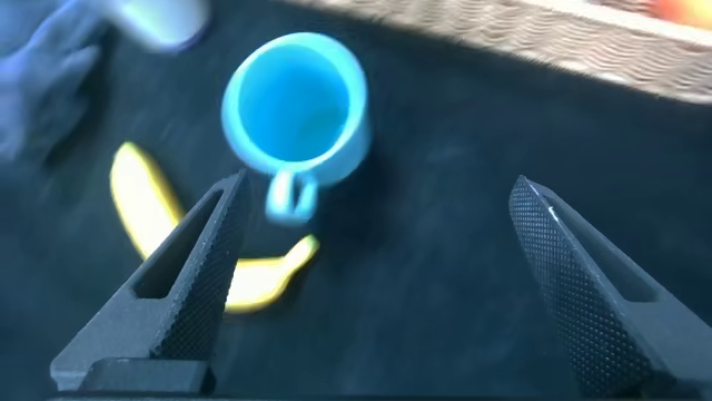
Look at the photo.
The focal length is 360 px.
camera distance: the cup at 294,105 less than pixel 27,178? Yep.
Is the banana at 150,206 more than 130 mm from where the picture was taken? Yep.
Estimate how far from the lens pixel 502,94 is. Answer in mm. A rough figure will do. 278 mm.
